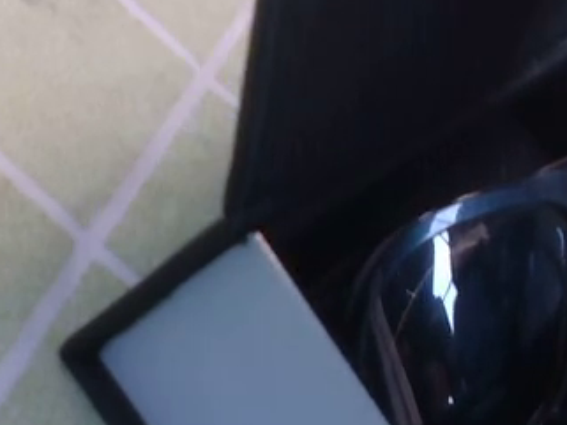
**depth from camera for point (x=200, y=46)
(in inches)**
7.1 in

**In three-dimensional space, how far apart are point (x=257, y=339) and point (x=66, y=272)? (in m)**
0.036 m

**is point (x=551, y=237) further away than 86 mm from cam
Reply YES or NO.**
YES

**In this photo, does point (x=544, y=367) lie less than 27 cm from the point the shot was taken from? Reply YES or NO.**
YES

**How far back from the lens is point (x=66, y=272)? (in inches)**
5.4 in

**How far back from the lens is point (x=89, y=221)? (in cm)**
14.4 cm

